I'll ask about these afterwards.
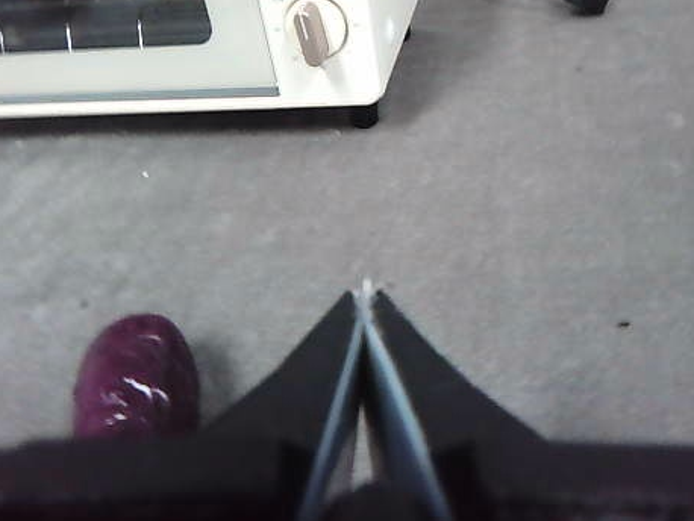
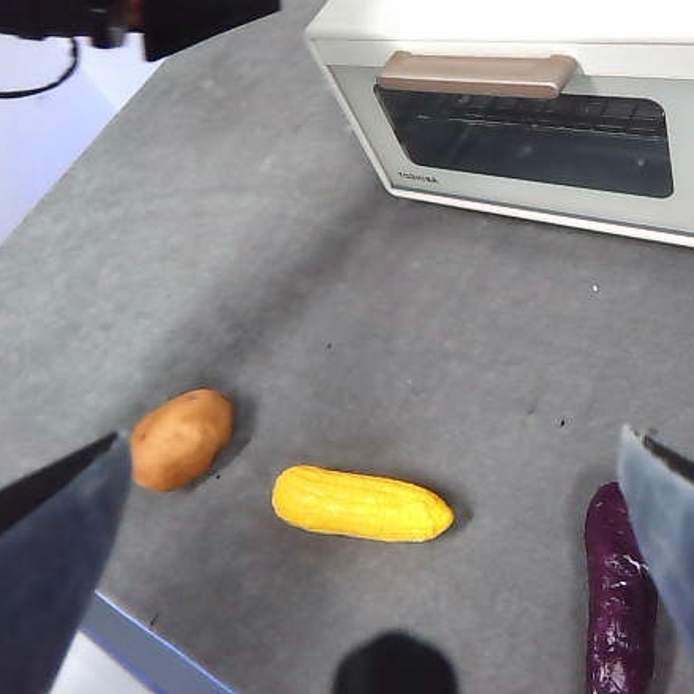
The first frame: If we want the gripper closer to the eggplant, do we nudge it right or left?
Left
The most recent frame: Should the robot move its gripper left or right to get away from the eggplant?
Left
